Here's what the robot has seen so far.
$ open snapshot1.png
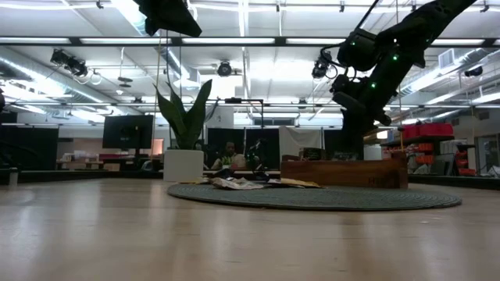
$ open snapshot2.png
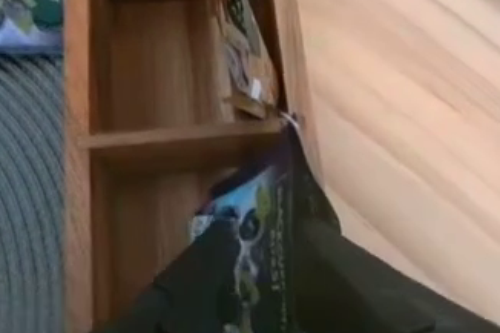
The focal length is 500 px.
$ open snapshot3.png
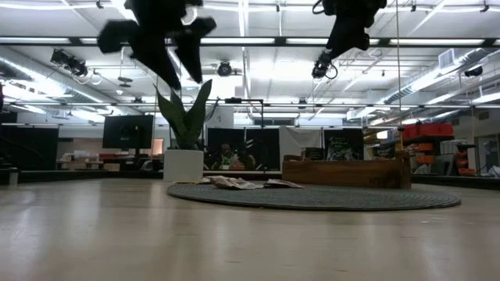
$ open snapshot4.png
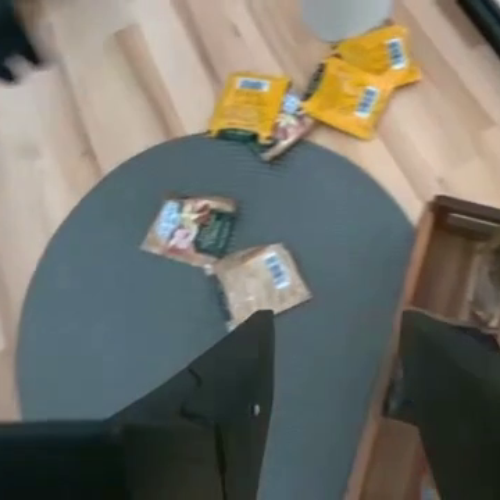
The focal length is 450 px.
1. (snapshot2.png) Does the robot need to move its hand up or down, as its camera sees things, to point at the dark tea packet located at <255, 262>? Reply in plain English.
Should be down.
